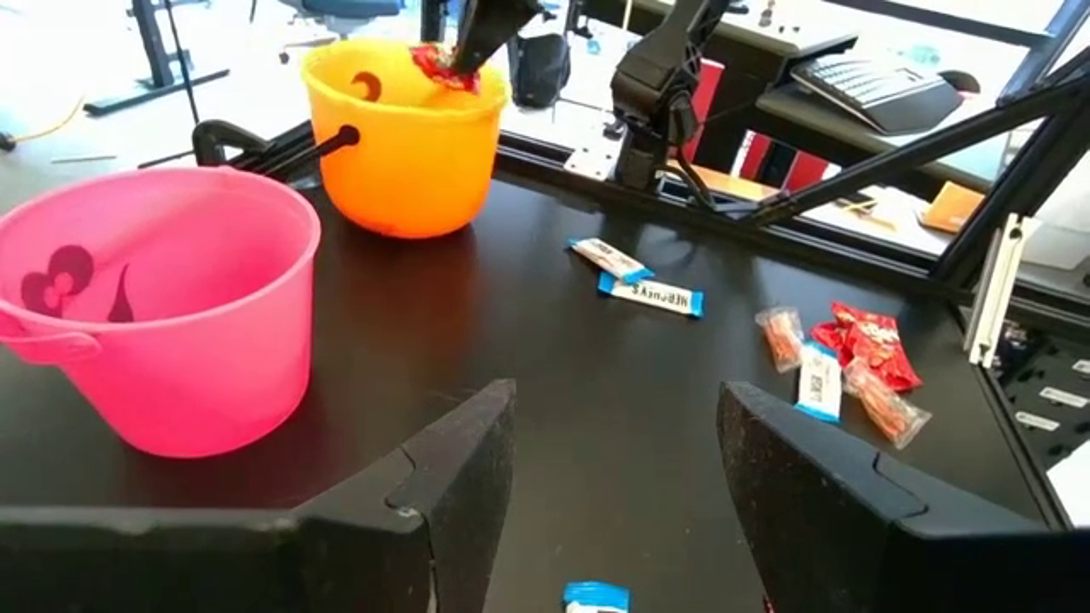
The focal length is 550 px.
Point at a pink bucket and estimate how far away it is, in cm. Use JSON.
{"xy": [157, 257], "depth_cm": 34.3}
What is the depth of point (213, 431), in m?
0.302
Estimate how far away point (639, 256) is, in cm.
55.7
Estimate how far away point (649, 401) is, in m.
0.407
